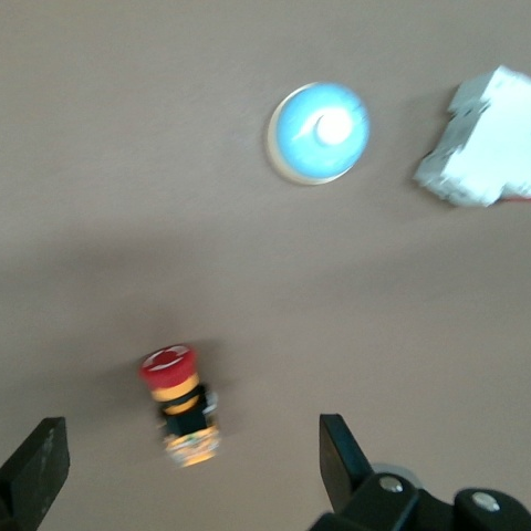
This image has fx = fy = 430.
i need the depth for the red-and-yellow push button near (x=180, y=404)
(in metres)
0.287 m
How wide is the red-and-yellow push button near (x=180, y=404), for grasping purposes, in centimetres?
4.0 cm
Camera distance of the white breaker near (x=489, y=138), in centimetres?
27.2 cm
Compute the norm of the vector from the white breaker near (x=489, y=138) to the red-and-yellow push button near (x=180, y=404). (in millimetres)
265 mm
